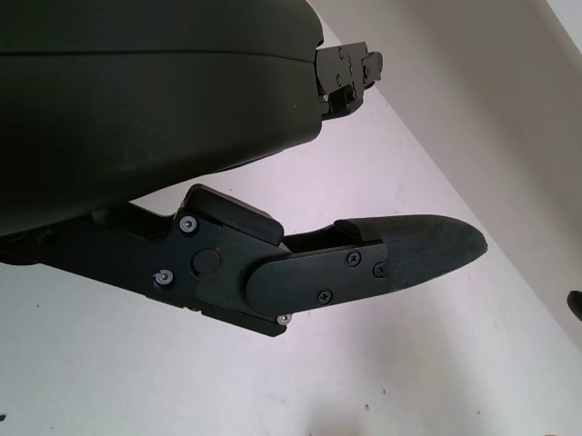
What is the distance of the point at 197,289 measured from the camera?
77 mm

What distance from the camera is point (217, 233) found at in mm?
76

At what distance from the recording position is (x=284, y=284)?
0.264 feet
